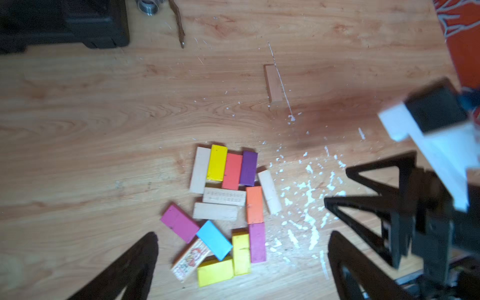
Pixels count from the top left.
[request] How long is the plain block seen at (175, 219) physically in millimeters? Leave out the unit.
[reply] 61
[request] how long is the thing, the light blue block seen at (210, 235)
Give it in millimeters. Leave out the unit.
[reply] 61
